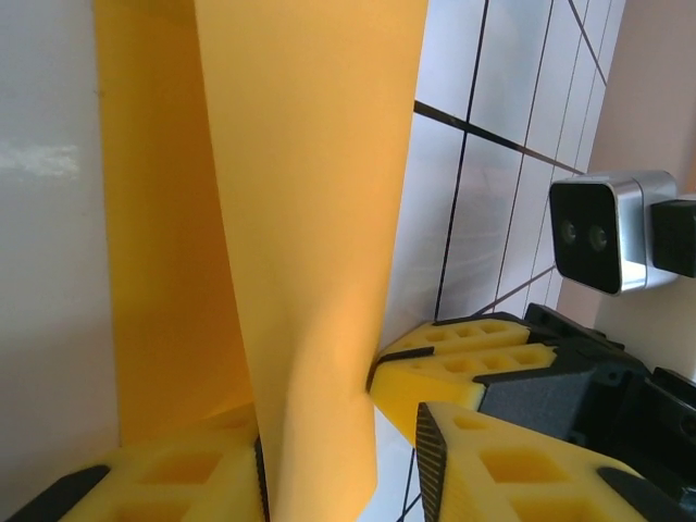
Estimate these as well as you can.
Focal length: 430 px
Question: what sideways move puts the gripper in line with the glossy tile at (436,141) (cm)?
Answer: 3.3 centimeters right

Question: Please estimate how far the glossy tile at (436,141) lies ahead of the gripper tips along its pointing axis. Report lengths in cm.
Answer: ~10.0 centimeters

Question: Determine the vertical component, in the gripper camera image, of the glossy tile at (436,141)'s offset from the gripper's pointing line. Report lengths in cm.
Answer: 4.1 centimeters up

